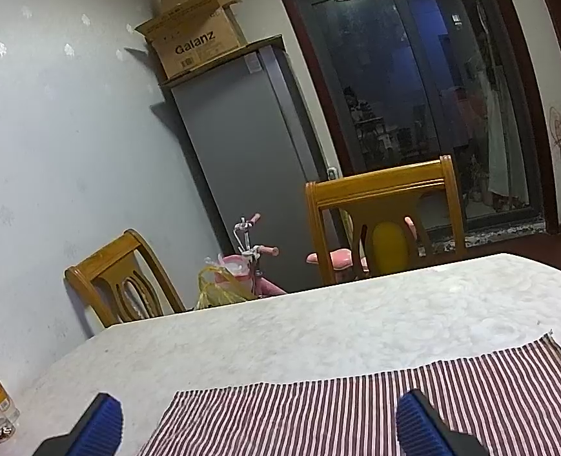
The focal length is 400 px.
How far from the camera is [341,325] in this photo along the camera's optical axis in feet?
2.29

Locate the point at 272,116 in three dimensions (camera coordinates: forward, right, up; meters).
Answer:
(1.911, -0.034, 0.554)

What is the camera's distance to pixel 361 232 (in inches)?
41.45

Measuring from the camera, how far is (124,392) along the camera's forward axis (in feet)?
2.23

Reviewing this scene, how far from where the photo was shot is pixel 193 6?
171.8 cm

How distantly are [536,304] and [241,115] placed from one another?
1664 millimetres

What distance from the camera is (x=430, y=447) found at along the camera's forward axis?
8.7 centimetres

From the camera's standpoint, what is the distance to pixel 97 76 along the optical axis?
4.920 ft

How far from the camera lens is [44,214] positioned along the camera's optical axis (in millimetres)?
1091

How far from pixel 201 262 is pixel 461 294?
1.53 metres

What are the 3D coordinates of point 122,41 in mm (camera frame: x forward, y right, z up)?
(1748, -775, 983)

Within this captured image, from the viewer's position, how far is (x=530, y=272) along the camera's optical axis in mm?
648

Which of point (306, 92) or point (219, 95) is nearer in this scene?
point (219, 95)

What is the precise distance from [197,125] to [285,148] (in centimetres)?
48.1

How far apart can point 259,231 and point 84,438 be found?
79.66 inches

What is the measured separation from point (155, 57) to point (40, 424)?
198.0 cm

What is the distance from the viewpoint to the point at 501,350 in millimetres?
478

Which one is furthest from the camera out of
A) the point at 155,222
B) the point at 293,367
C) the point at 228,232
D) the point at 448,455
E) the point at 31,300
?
the point at 228,232

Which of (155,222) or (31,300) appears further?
(155,222)

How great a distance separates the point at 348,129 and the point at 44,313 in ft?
7.27

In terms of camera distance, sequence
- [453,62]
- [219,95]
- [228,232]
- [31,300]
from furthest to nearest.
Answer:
[453,62] → [228,232] → [219,95] → [31,300]

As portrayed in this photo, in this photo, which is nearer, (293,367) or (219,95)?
(293,367)

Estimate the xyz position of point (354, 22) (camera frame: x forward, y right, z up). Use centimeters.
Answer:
(246.2, 52.0, 144.7)
